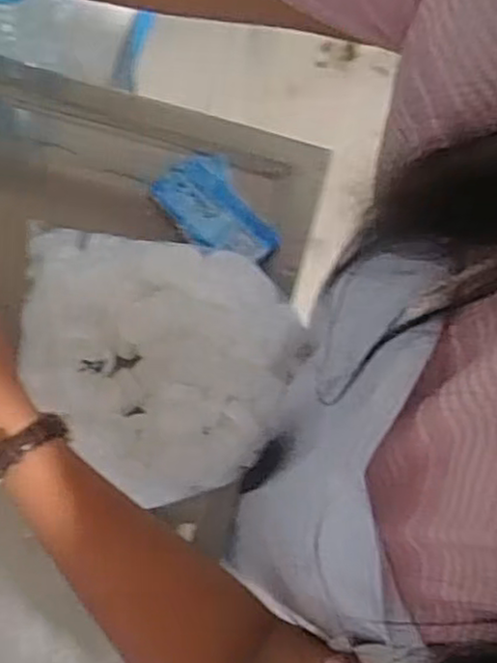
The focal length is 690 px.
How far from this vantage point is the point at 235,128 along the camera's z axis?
1.955ft

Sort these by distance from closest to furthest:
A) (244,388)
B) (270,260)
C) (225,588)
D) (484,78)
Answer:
1. (484,78)
2. (225,588)
3. (244,388)
4. (270,260)

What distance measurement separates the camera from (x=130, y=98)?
582 mm

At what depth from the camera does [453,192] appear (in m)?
0.268

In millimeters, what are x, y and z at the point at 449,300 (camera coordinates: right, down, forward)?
(72, -11, 267)

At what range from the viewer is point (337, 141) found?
0.597m

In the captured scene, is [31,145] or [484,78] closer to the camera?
[484,78]

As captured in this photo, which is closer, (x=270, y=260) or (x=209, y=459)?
(x=209, y=459)

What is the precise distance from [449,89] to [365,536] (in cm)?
17.2

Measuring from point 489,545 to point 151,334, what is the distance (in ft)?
1.045

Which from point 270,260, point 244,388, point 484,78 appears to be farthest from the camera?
point 270,260

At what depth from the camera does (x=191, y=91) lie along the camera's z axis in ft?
1.931

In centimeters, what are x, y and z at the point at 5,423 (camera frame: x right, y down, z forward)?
(-14.1, 5.3, 38.3)

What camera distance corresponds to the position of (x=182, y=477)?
19.17 inches

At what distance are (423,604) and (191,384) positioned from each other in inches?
10.88

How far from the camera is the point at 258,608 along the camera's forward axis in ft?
1.307

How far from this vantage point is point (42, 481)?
1.243 feet

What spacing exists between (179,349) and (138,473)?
95 millimetres

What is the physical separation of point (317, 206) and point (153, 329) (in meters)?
0.180

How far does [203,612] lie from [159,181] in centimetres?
34.4

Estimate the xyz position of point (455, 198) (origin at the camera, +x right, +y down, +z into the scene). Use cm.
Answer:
(7.3, -4.8, 26.7)

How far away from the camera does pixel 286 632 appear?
0.395 metres
